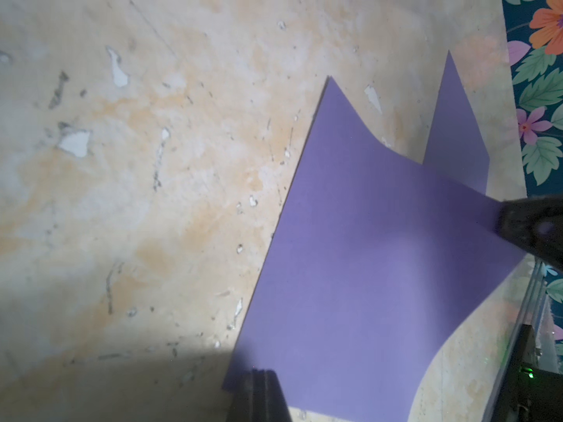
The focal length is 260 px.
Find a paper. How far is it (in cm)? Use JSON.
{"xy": [387, 257], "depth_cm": 15.4}
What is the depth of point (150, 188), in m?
0.08
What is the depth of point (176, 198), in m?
0.09
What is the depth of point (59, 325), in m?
0.07
